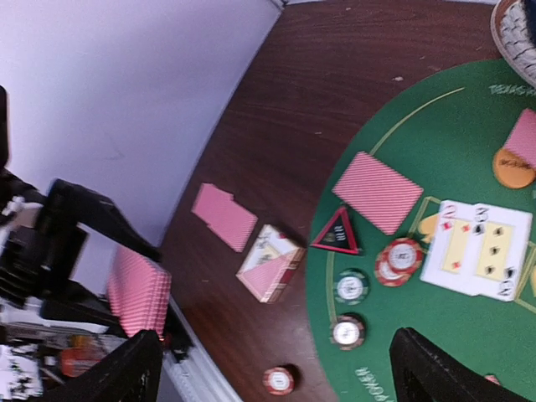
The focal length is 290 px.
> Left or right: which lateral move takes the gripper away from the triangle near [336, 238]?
Left.
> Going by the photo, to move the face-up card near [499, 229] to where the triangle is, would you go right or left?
Left.
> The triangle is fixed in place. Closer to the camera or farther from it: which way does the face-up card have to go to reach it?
Farther.
